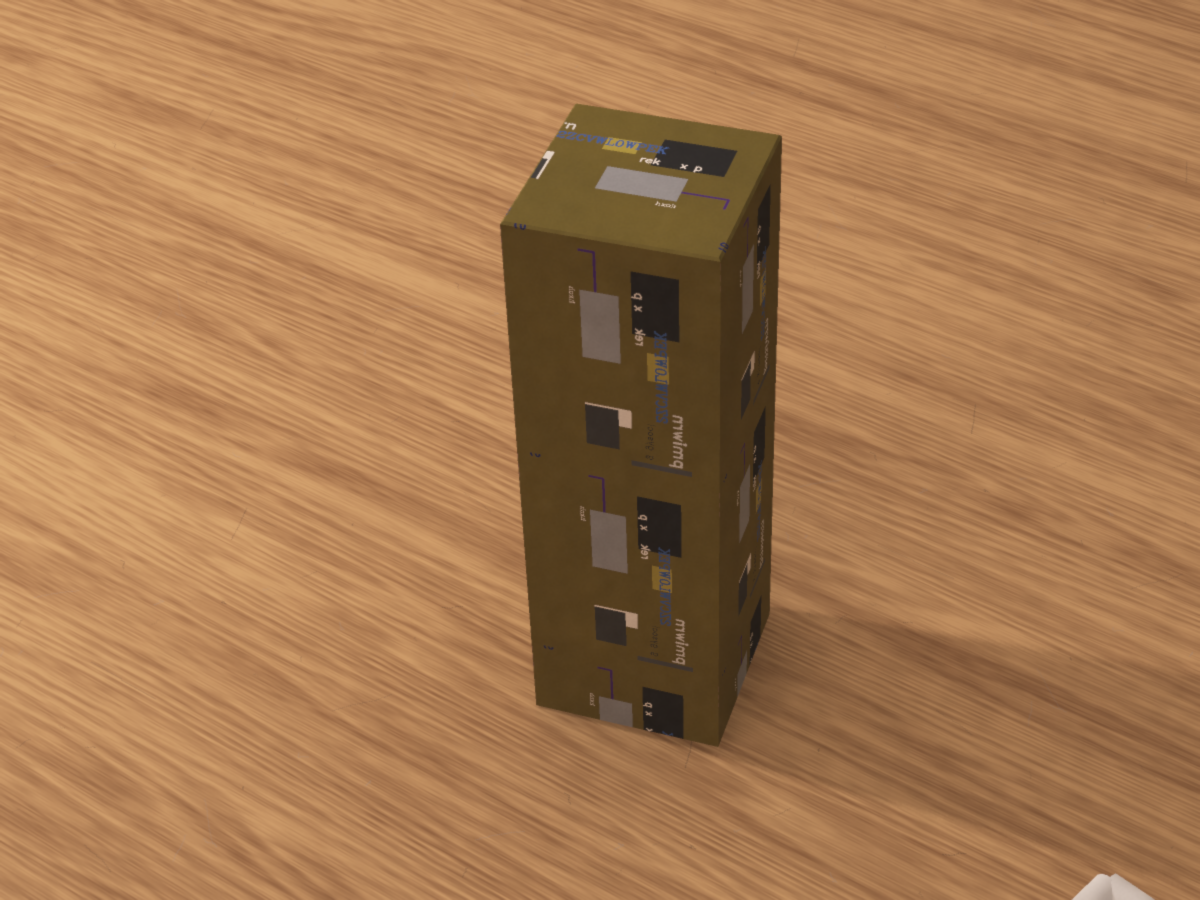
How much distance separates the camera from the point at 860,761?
2.486 ft

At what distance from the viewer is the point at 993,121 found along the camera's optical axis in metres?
1.055

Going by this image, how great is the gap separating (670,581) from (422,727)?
0.383ft

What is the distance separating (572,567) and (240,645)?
0.150 metres

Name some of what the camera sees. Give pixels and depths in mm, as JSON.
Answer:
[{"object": "box", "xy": [646, 413], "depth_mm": 674}]

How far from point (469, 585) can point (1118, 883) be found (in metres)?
0.296

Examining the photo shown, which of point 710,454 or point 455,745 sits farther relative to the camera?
point 455,745

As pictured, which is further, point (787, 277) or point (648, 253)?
point (787, 277)

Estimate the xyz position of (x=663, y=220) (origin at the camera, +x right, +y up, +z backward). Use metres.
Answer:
(0.018, 0.067, -0.642)

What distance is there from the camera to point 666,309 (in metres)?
0.645

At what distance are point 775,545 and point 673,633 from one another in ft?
0.383

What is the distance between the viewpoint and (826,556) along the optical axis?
32.85 inches

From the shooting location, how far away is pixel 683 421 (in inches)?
26.42

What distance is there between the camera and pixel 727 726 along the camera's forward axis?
77.2cm

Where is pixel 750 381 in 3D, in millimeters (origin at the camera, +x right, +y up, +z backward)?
(48, 22, -699)

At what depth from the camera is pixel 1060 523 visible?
33.22 inches

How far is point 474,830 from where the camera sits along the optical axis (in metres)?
0.741
